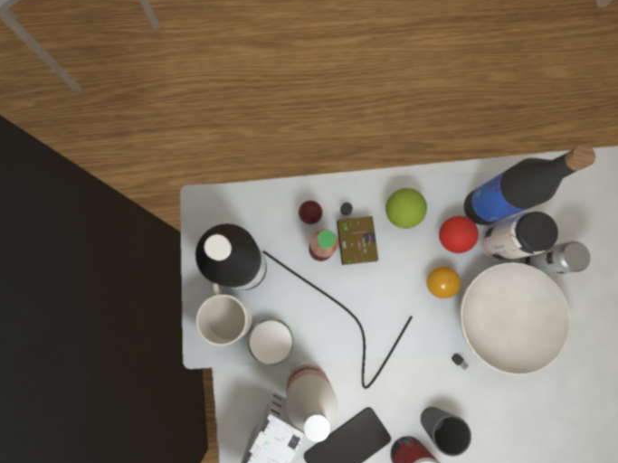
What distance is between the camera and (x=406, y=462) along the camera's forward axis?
685 mm

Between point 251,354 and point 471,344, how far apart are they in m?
0.41

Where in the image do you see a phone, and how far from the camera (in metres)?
(347, 448), 0.768 metres

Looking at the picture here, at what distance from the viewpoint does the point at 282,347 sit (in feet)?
2.52

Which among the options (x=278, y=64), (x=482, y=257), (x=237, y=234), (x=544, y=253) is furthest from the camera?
(x=278, y=64)

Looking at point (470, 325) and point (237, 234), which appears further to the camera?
point (470, 325)

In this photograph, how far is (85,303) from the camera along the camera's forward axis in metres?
0.67

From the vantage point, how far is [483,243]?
83.1 centimetres

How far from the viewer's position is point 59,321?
586mm

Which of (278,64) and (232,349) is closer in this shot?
(232,349)

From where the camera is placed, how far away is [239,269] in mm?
568

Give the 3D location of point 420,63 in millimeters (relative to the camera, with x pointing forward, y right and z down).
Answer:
(1665, 428, -645)

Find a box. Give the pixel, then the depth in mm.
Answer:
[356,240], 814 mm

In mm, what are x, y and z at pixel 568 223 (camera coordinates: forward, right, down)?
(868, 526, -15)

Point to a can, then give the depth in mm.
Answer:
(560, 259), 720 mm

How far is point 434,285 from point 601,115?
136.2cm

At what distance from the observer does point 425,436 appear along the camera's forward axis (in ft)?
2.58

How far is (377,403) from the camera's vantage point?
792 millimetres

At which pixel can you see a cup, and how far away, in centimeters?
(447, 430), 76.2 centimeters

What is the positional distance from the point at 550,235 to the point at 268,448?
567 millimetres

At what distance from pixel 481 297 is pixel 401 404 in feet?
0.85
